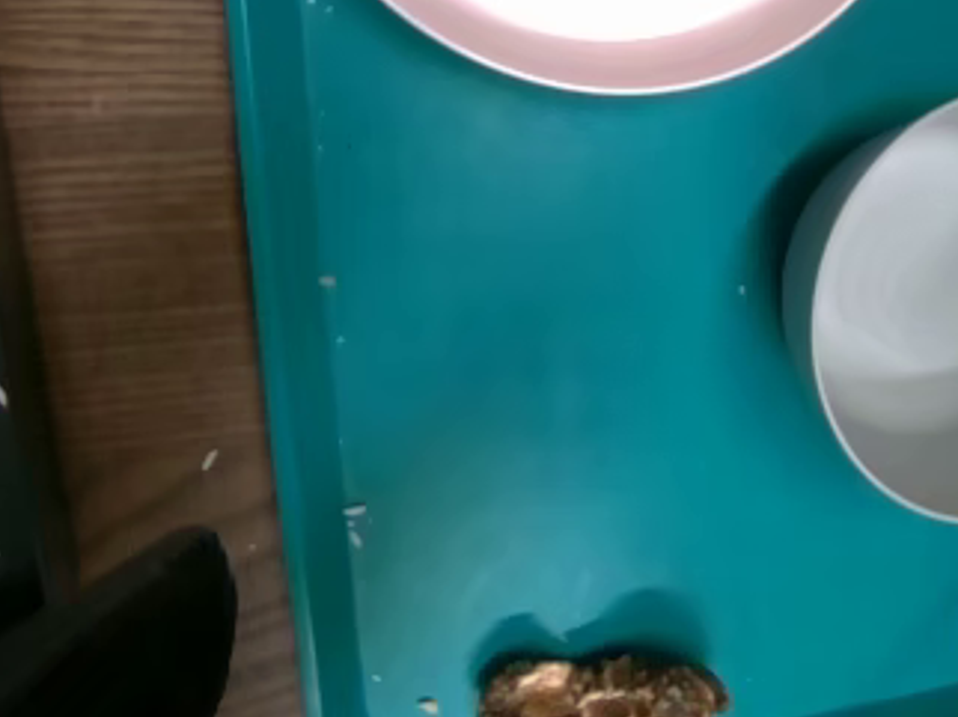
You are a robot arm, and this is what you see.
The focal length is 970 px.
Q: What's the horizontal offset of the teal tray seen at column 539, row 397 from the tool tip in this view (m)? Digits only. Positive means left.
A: +0.019
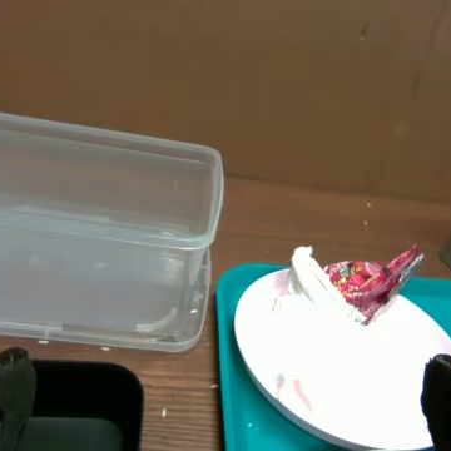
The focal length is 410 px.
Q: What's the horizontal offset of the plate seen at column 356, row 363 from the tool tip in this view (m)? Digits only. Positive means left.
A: -0.101
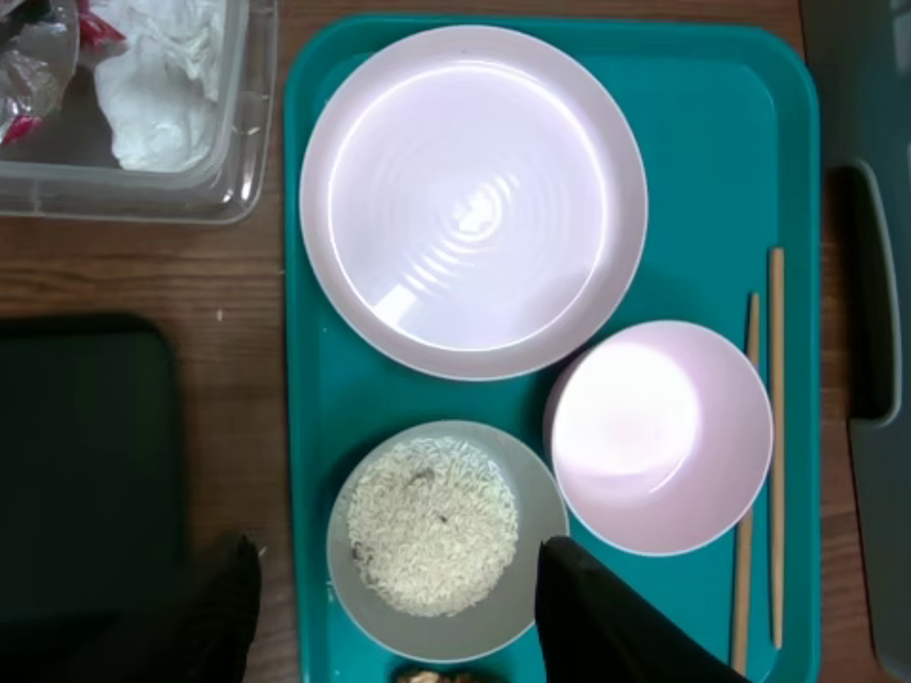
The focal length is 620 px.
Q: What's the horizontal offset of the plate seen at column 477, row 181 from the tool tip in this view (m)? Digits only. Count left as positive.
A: -0.042
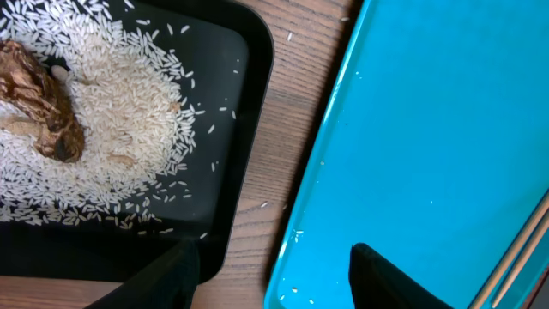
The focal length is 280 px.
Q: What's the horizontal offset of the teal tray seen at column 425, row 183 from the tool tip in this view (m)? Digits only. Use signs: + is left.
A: -0.138
